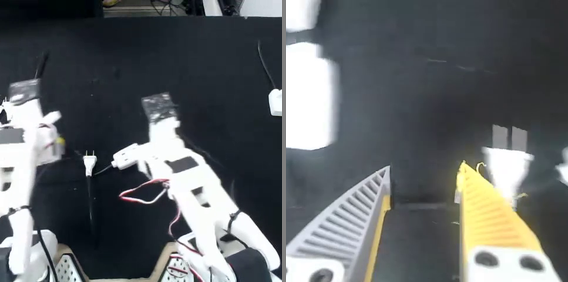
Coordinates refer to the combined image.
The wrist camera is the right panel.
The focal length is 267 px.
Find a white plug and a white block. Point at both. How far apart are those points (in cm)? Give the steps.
White plug: pixel (507, 157), depth ≈ 17.6 cm
White block: pixel (299, 94), depth ≈ 16.3 cm
Difference in the image plane ≈ 13.6 cm
Depth difference = 17.6 - 16.3 = 1.3 cm
Total distance = sqrt(difference in the image plane^2 + depth difference^2) = sqrt(13.6^2 + 1.3^2) = 13.7 cm
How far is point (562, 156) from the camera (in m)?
0.177
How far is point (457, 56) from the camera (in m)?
0.163
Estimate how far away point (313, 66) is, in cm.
16.0
